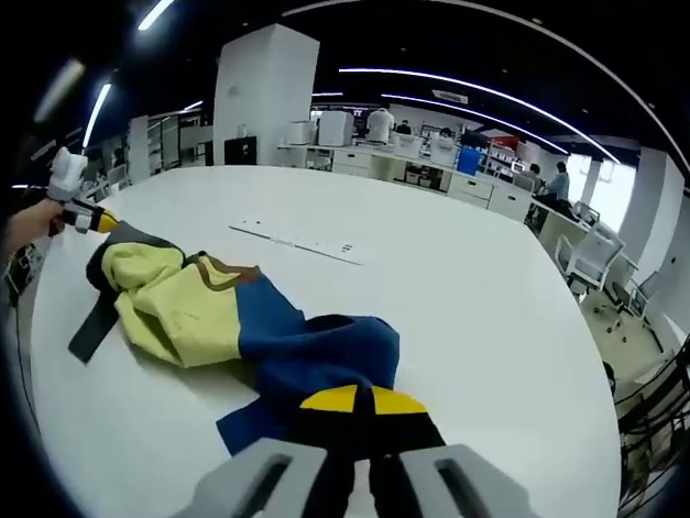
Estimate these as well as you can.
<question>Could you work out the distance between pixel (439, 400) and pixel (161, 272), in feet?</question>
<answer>Somewhere around 1.0ft.</answer>
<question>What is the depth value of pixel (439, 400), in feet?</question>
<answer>0.5ft from the camera.</answer>
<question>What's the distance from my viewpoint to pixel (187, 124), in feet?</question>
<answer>Depth: 13.8ft.</answer>
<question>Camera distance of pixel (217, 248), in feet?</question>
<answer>I'd say 1.2ft.</answer>
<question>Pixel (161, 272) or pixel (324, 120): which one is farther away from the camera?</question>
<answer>Pixel (324, 120).</answer>
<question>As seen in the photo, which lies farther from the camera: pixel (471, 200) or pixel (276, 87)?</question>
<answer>Probably pixel (276, 87).</answer>
